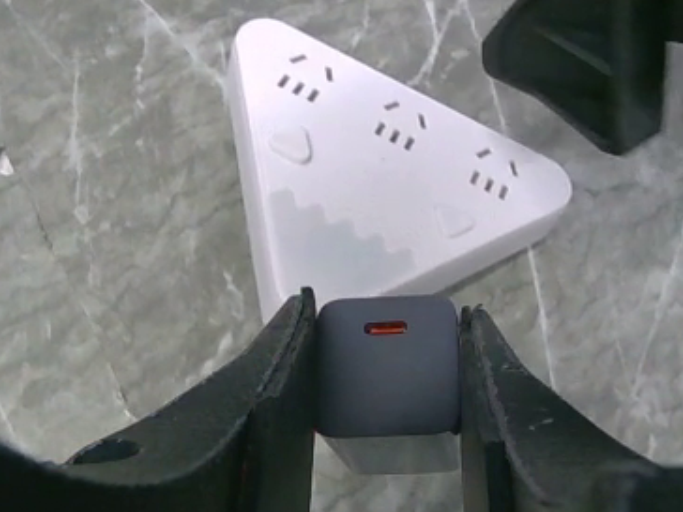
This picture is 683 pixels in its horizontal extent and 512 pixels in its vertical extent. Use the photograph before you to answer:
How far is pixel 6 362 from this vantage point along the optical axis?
0.275 m

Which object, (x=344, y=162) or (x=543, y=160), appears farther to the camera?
(x=543, y=160)

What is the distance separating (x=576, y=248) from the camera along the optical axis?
321mm

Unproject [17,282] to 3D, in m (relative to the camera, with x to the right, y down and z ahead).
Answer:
(-0.118, 0.009, 0.284)

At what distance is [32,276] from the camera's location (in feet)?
0.938

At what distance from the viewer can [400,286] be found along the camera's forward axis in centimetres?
25.6

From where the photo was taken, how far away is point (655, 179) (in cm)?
33.9

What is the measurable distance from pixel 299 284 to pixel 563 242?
13.6 centimetres

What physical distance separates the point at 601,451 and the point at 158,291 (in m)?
0.235

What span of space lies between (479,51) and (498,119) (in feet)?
0.121

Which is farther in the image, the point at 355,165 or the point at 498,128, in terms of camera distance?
the point at 498,128

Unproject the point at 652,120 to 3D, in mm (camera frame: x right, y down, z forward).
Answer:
(87, -38, 196)

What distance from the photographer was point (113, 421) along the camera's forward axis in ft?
0.894

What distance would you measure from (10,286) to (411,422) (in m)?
0.235

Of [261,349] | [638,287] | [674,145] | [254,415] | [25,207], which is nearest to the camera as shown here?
[254,415]

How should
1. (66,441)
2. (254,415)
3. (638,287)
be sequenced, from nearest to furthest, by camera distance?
(254,415) < (66,441) < (638,287)

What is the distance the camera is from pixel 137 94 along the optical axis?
315 mm

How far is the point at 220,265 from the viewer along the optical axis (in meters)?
0.297

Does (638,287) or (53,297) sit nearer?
(53,297)

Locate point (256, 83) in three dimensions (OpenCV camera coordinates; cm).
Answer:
(-3.2, -6.6, 28.4)

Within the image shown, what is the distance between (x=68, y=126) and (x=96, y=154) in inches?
0.66

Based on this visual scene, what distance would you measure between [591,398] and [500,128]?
5.05 inches

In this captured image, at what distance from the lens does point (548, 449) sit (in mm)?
74
